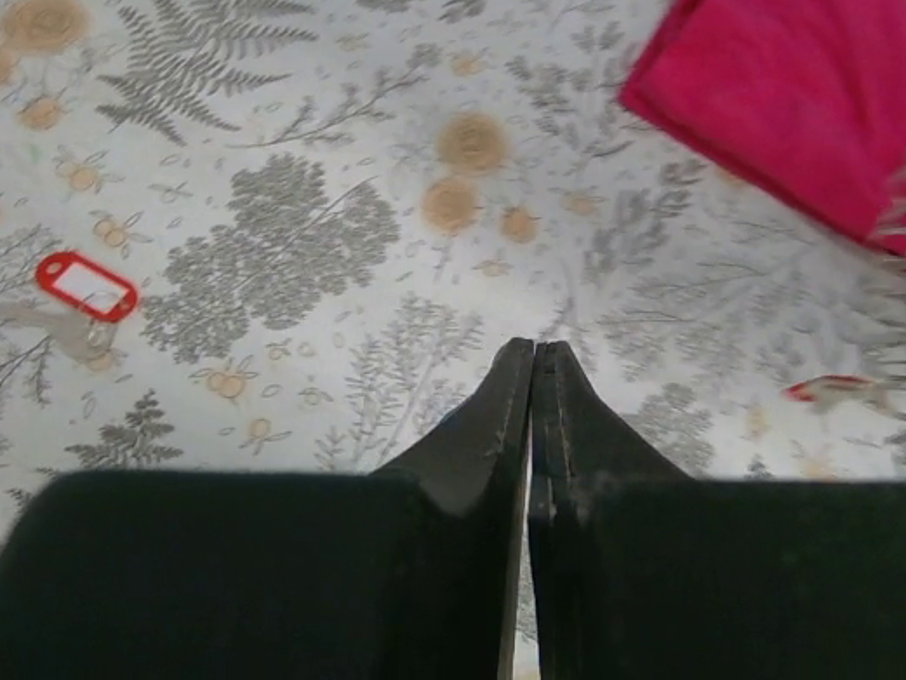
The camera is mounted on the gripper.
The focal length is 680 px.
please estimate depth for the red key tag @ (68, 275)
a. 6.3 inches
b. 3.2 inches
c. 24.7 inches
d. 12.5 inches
d.
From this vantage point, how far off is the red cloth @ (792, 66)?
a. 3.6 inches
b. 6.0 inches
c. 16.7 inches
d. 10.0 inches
c.
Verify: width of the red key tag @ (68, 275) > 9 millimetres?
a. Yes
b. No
a.
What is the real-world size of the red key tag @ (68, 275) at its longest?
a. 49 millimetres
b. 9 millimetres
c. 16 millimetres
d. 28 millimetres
a.
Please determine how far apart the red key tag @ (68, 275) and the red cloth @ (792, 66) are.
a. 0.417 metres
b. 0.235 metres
a.
